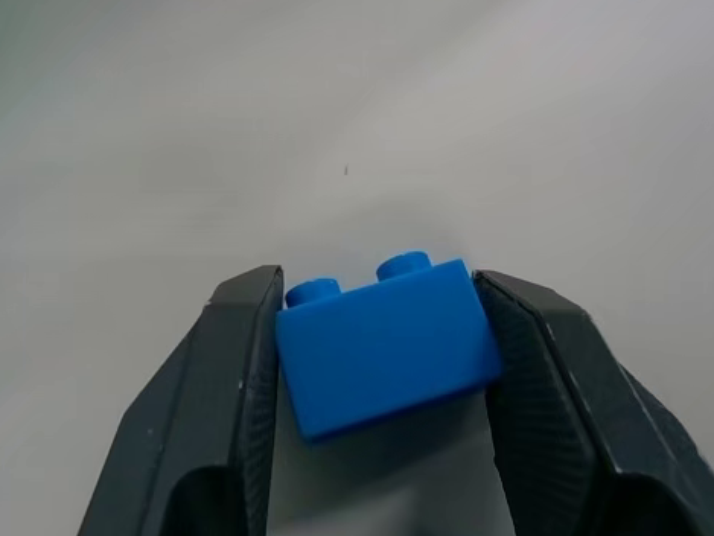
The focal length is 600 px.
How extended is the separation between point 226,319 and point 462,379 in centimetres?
3.6

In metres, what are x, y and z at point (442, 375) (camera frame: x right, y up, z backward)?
(0.013, -0.016, -0.090)

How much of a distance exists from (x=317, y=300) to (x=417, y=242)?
0.085 feet

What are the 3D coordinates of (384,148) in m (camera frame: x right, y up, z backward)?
(0.006, 0.026, -0.129)

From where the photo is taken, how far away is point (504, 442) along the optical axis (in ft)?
0.298

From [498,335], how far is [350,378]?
0.075 feet

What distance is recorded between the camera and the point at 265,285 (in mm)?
91

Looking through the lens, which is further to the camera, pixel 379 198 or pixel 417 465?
pixel 379 198

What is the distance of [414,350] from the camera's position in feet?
0.298

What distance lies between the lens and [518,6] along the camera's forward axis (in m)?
0.143

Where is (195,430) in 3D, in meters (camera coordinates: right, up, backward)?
(-0.017, -0.018, -0.065)

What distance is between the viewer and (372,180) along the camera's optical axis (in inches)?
4.87

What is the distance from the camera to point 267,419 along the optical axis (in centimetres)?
8.5

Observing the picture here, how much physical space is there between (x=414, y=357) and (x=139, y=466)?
0.141 ft

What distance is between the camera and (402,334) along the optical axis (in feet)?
0.300

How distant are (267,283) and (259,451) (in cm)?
2.6

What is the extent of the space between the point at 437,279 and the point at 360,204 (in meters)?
0.031

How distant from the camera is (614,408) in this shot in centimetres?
6.6

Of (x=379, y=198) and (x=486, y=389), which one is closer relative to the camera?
(x=486, y=389)

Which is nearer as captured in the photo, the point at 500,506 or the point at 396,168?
the point at 500,506

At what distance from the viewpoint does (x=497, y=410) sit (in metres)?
0.093
